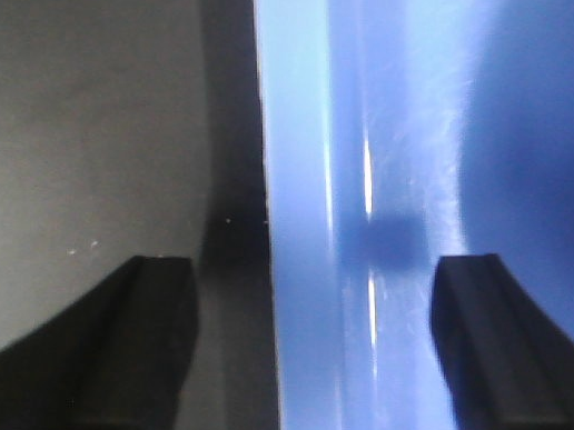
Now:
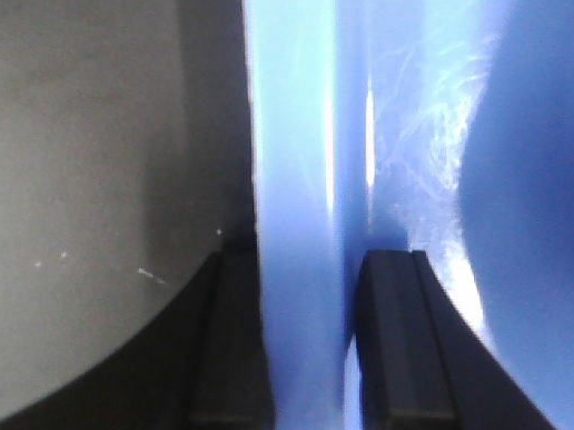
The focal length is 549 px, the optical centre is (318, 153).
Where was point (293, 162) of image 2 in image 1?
[297, 132]
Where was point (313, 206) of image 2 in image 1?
[313, 167]
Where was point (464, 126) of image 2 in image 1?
[446, 123]
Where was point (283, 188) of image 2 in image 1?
[289, 153]
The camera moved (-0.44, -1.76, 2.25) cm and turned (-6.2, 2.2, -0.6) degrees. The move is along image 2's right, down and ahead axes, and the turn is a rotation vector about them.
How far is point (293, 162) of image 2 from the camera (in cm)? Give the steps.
Match in image 1: (297, 132)
Lens distortion: small
Corrected for the turn = (297, 132) rotated by (6.2, -2.2, 0.6) degrees = (276, 72)
Shift in y = 72 − 162 = -90 px
Pixels from centre = 72 − 153 = -81 px
Depth = (focal length × move down − pixels from centre × move ahead) ÷ shift = (549 × (-1.76) − (-81) × 2.25) ÷ (-90) = (-966.24 − (-182.25)) ÷ (-90) = -783.99 ÷ (-90) = 8.7 cm
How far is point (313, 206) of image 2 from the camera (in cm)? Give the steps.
Match in image 1: (313, 167)
Lens distortion: small
Corrected for the turn = (313, 167) rotated by (6.2, -2.2, 0.6) degrees = (292, 107)
Shift in y = 107 − 206 = -99 px
Pixels from centre = 107 − 153 = -46 px
Depth = (focal length × move down − pixels from centre × move ahead) ÷ shift = (549 × (-1.76) − (-46) × 2.25) ÷ (-99) = (-966.24 − (-103.5)) ÷ (-99) = -862.74 ÷ (-99) = 8.7 cm
